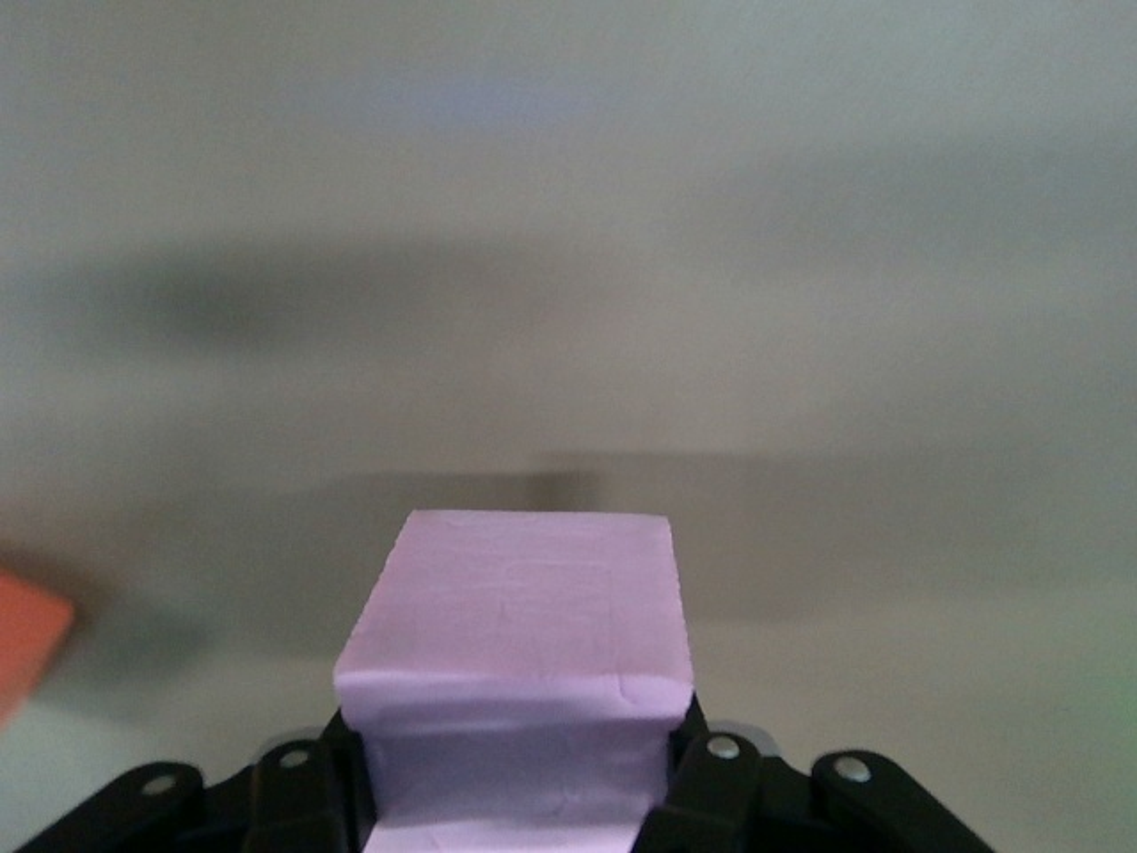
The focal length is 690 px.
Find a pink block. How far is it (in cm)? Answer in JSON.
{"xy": [516, 685], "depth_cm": 11.3}
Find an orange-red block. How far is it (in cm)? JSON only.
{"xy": [38, 617], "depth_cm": 23.1}
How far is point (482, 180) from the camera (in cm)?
18.2
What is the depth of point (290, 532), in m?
0.230
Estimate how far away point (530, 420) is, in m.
0.212
